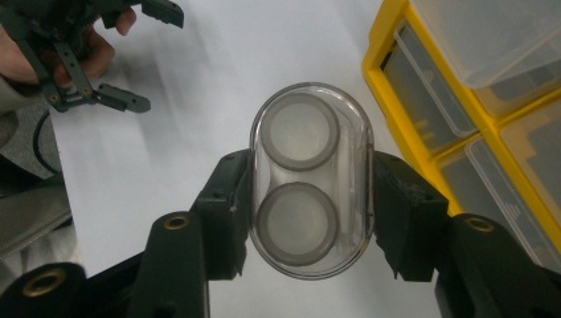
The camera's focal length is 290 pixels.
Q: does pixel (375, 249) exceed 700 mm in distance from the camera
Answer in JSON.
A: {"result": false}
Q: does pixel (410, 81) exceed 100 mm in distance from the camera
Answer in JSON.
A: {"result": true}
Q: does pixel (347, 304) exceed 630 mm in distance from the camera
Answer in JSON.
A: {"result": false}
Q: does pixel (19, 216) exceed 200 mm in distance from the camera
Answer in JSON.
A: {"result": true}
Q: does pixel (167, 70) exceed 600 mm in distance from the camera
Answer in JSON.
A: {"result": false}
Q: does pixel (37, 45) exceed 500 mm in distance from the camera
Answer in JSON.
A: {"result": false}
